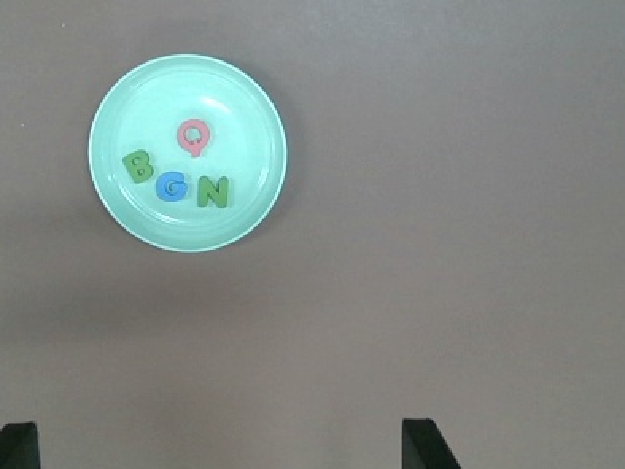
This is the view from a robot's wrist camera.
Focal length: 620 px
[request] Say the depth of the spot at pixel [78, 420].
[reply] 68.4 cm
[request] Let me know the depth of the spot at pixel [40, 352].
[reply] 66.3 cm
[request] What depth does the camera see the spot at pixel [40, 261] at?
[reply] 64.0 cm
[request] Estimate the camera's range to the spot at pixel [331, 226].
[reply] 65.6 cm
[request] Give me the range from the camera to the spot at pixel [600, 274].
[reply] 69.1 cm
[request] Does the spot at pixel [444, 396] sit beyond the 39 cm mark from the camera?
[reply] Yes
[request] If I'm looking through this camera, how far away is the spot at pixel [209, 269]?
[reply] 65.6 cm
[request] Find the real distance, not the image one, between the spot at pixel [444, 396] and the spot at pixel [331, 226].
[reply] 23.5 cm
